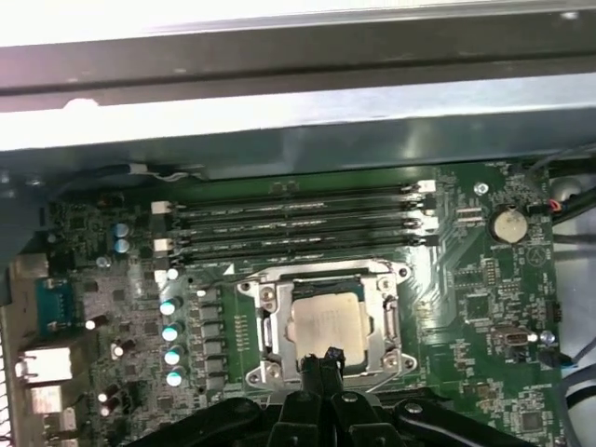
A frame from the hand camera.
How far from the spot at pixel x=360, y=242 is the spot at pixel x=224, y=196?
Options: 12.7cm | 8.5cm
8.5cm
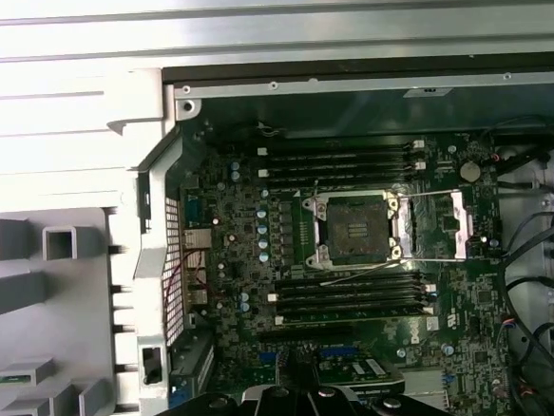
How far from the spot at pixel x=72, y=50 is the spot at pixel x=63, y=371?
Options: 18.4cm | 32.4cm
32.4cm
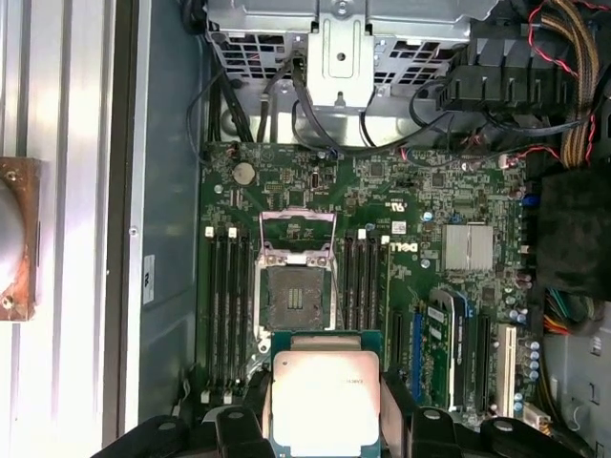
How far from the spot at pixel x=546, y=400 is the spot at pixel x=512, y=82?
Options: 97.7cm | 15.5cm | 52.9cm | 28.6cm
28.6cm
